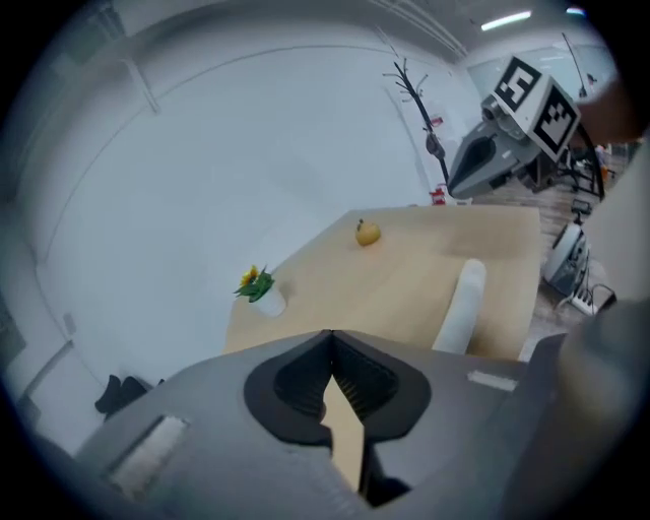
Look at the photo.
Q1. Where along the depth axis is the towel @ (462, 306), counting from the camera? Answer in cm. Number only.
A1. 21.6

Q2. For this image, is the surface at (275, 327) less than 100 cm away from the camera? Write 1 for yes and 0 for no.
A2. 1

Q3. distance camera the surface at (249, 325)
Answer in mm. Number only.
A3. 533

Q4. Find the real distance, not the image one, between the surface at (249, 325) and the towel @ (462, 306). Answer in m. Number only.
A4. 0.660

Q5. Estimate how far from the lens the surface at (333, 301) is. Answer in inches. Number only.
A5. 16.6

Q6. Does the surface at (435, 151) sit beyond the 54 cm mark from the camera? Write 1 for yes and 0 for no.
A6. 1

